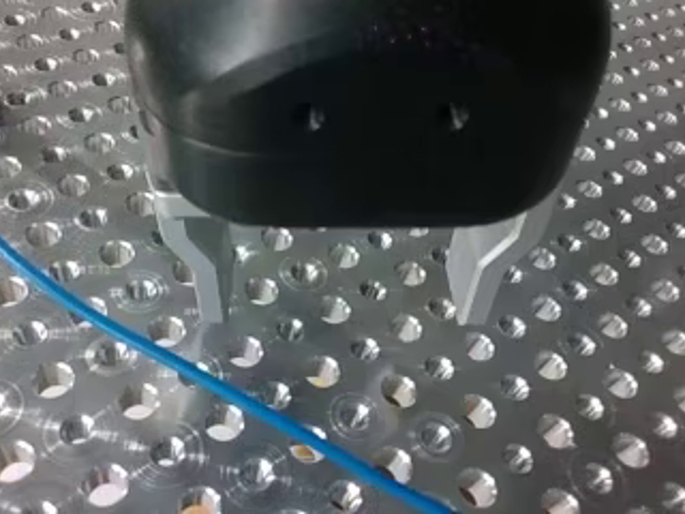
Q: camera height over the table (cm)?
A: around 13.9 cm
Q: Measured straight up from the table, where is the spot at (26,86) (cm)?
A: around 0.0 cm
